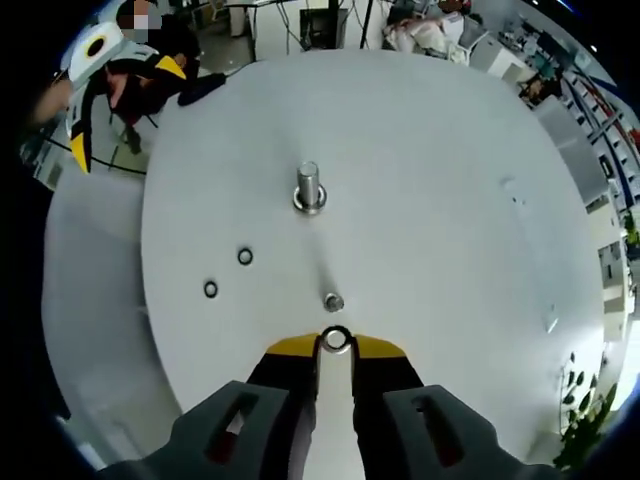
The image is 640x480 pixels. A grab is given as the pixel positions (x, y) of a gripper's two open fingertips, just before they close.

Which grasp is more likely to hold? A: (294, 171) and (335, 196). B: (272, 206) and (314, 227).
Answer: A

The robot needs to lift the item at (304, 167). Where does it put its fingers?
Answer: [[287, 190], [329, 187]]

